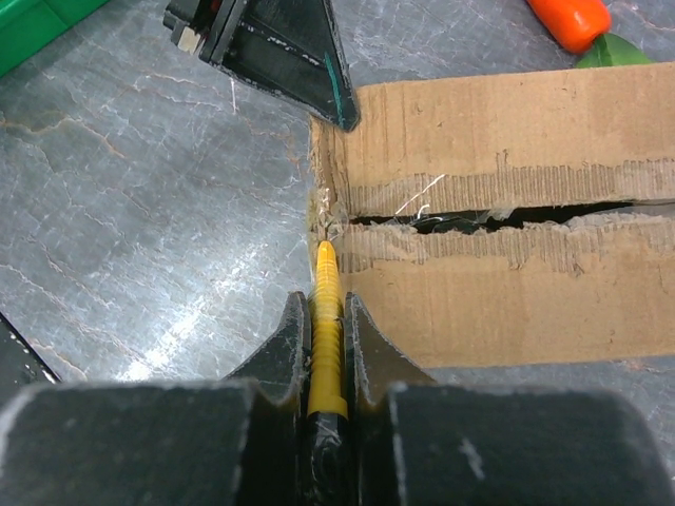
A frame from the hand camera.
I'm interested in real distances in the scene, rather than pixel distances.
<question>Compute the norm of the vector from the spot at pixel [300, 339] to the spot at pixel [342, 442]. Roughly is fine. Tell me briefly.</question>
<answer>26 millimetres or so.</answer>
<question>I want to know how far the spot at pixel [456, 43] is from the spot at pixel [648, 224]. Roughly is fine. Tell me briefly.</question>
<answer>About 294 millimetres, straight-line.</answer>
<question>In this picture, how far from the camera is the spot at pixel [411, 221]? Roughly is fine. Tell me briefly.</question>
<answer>Somewhere near 221 millimetres.</answer>
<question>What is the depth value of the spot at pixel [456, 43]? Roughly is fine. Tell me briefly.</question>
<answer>Roughly 420 millimetres from the viewpoint.</answer>
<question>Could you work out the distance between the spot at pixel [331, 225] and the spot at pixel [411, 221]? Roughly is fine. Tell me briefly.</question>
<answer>Approximately 44 millimetres.</answer>
